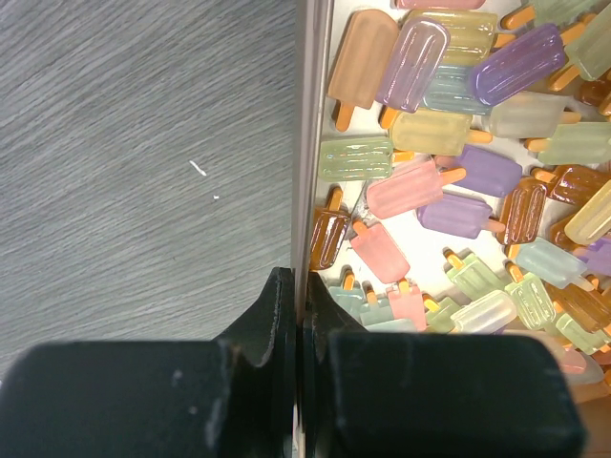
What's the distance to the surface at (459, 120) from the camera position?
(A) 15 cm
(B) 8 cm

A

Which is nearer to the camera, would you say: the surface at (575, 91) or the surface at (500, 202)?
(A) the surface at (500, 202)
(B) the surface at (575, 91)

B

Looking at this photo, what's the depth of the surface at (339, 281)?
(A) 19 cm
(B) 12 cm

A

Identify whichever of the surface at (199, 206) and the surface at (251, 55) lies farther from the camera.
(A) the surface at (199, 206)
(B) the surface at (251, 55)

A

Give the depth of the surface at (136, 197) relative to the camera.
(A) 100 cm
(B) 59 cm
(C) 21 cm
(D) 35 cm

C

